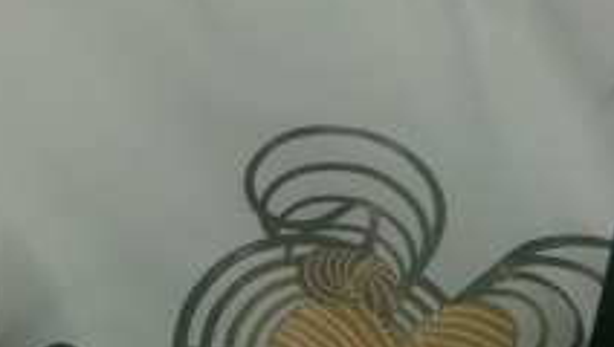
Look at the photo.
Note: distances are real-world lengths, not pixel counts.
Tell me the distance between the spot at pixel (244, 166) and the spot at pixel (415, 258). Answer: about 2.8 cm
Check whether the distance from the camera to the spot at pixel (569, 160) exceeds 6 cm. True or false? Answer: true
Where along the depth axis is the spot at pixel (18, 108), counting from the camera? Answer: about 9.6 cm
